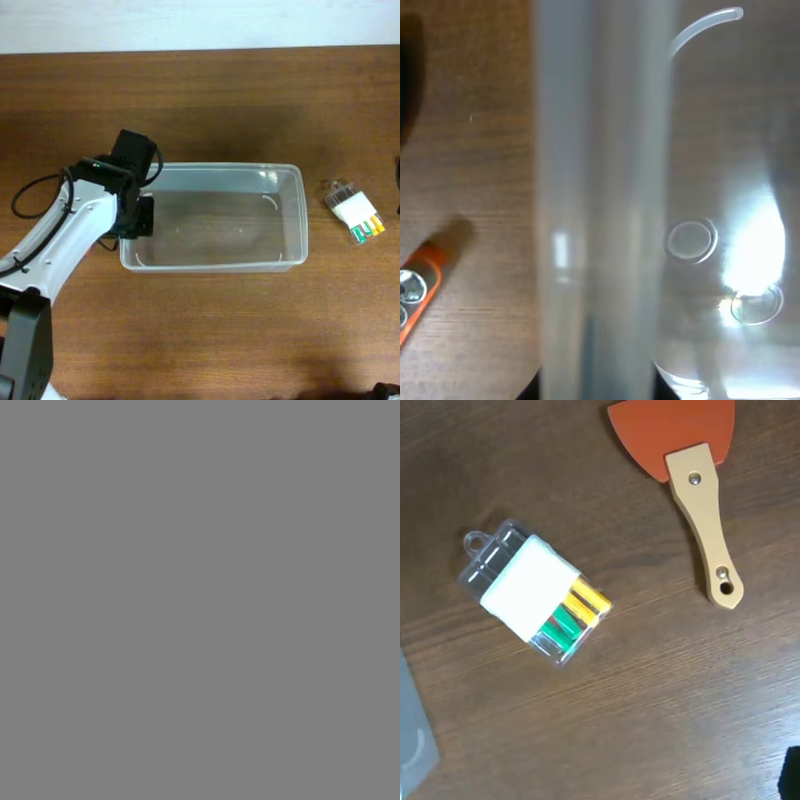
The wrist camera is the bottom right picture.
(1) Along the gripper's forward direction, how far do the fingertips have left to the wooden handle at pixel (692, 462) (meters)?
Solution: 0.266
(2) Sideways distance, fingertips to the wooden handle at pixel (692, 462) (meters)?
Solution: 0.085 right
